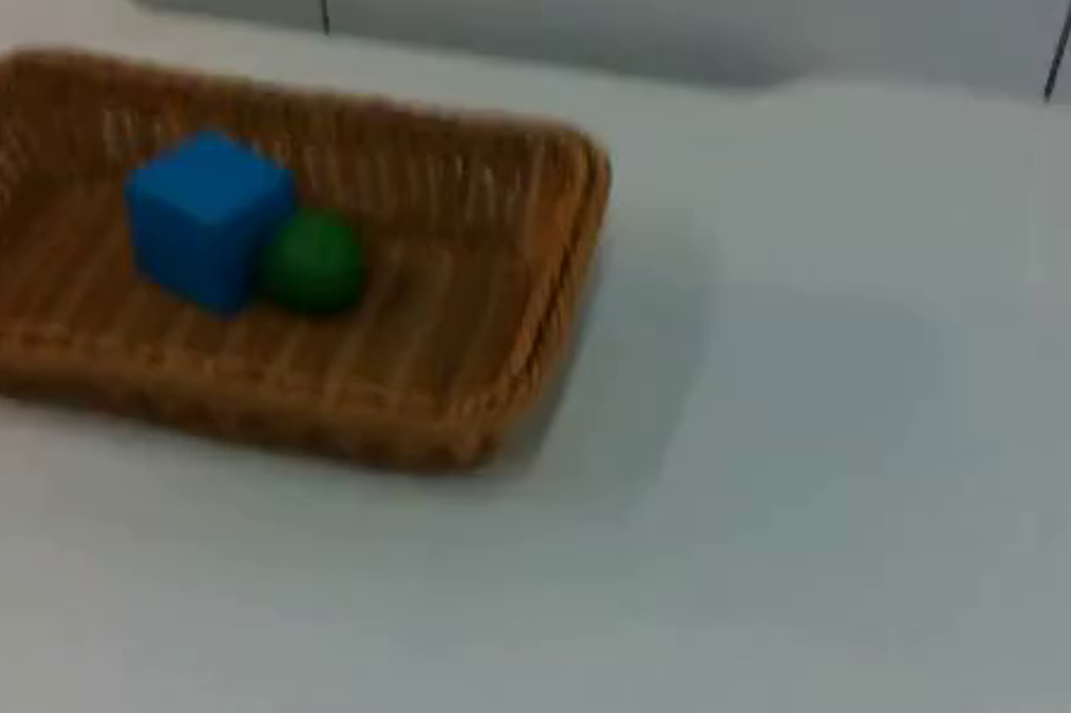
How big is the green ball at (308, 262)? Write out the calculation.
Actual size ≈ 4.4 cm
Edge pixels: (258, 262), (363, 262)
Size in pixels = 363 - 258 = 105 px
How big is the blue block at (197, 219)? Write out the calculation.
Actual size ≈ 6.8 cm
Edge pixels: (164, 285), (235, 144)
Size in pixels = √((235 - 164)² + (285 - 144)²) = 158 px
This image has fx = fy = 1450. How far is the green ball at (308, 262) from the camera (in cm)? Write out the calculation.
Depth = focal length × actual size / size in pixels = 1450 × 4.4 / 105 = 60.8 cm
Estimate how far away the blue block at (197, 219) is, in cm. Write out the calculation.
Depth = focal length × actual size / size in pixels = 1450 × 6.8 / 158 = 62.4 cm
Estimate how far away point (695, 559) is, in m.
0.551
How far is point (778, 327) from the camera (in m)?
0.650
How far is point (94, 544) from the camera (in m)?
0.556
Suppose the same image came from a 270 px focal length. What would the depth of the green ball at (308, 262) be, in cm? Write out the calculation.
Depth = focal length × actual size / size in pixels = 270 × 4.4 / 105 = 11.3 cm
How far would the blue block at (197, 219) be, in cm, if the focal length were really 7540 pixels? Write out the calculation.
Depth = focal length × actual size / size in pixels = 7540 × 6.8 / 158 = 324.5 cm
